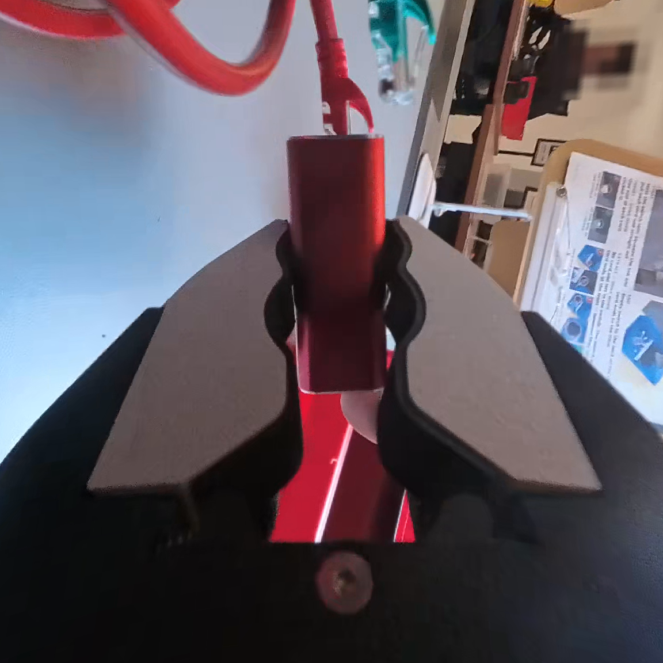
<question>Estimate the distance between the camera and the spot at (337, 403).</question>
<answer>Close to 27.0 centimeters.</answer>
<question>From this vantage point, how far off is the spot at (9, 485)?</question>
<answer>About 6.9 centimeters from the camera.</answer>
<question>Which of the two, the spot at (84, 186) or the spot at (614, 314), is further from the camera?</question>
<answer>Probably the spot at (614, 314).</answer>
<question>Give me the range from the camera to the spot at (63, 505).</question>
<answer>Maybe 6.6 centimeters.</answer>
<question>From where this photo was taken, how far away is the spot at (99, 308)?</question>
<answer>Around 14.3 centimeters.</answer>
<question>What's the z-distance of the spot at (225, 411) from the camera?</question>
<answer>The depth is 7.6 centimeters.</answer>
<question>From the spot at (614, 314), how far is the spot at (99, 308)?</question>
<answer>roughly 55.7 centimeters</answer>
